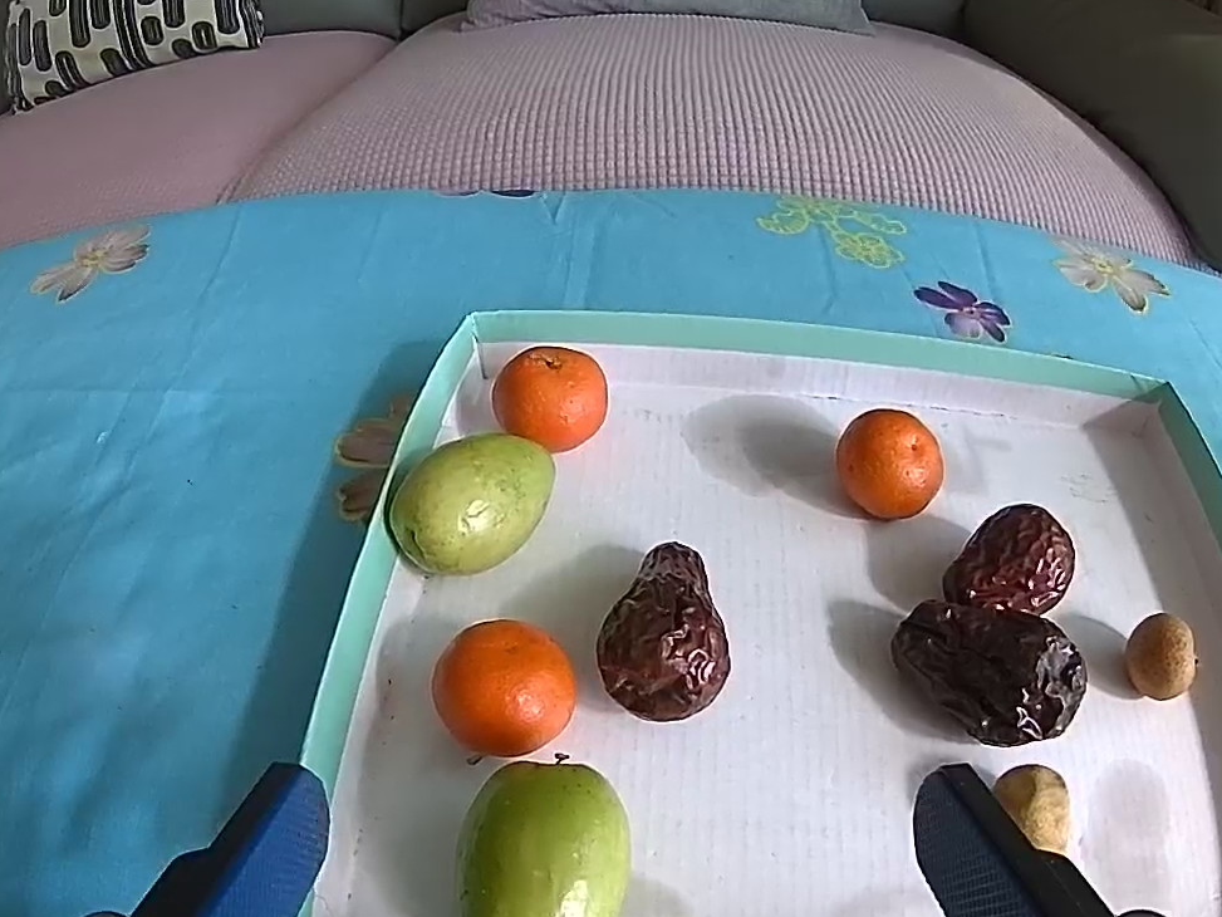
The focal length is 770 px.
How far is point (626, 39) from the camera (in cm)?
55.8
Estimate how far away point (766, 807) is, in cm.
18.7
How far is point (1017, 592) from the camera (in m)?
0.202
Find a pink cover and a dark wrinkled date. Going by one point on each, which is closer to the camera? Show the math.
Pink cover: pixel (616, 101), depth ~ 46.1 cm
Dark wrinkled date: pixel (665, 651), depth ~ 18.2 cm
Comparison: 18.2 < 46.1
Closer: dark wrinkled date
